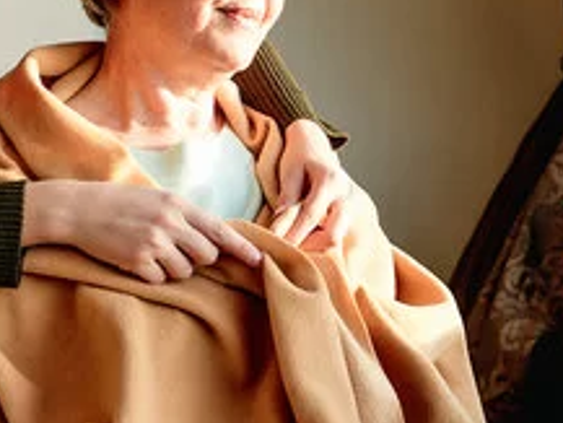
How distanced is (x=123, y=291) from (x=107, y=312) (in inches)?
1.0

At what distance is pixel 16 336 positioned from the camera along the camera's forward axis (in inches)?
49.8

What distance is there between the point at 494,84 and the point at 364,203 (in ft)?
5.05

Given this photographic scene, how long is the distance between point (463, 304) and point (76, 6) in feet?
3.36

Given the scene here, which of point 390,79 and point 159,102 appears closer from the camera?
point 159,102

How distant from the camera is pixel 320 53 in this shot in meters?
2.97

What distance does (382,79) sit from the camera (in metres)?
2.96

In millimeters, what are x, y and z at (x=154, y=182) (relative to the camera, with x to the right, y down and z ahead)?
(-131, -30, 1381)

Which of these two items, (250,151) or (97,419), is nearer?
(97,419)

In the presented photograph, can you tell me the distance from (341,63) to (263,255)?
69.2 inches

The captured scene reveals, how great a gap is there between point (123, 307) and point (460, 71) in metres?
1.83

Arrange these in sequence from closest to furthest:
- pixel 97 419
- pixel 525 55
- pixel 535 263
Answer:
1. pixel 97 419
2. pixel 535 263
3. pixel 525 55

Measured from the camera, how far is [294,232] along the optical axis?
1.36m

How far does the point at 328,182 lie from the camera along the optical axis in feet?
4.61

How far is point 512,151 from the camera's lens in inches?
115

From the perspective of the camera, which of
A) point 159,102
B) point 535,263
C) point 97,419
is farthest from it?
point 535,263

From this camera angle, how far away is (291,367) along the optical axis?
1200mm

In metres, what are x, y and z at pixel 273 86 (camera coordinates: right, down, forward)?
(-0.01, -0.15, 1.56)

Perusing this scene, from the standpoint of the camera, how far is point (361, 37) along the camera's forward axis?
296 cm

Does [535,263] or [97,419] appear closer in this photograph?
[97,419]

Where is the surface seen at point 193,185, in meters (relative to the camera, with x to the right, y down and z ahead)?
(-0.09, -0.03, 1.42)

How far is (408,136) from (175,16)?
1.63m

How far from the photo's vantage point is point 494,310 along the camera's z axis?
2.40 meters
